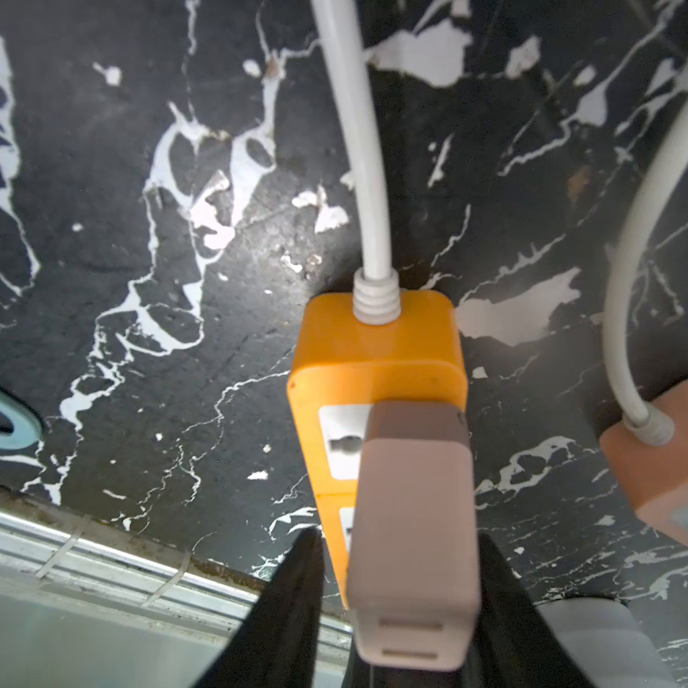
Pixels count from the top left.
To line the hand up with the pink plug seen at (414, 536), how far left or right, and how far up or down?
0.1 inches right; 0.8 inches up.
